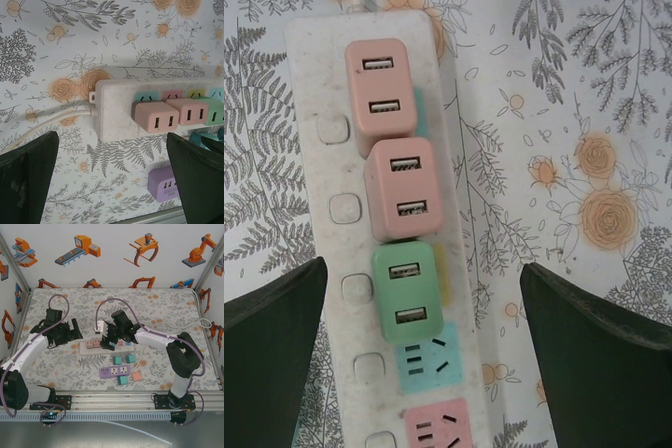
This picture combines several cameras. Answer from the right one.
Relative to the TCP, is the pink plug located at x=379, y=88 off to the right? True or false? False
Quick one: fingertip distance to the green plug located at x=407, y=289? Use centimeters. 1.0
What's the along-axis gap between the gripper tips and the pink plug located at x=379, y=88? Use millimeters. 54
